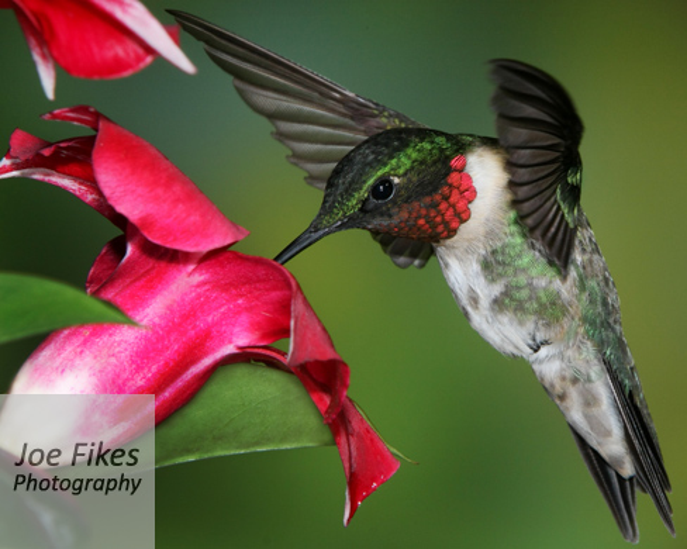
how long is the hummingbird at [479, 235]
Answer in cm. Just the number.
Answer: 9.5
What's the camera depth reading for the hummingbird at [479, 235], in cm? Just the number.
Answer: 17.8
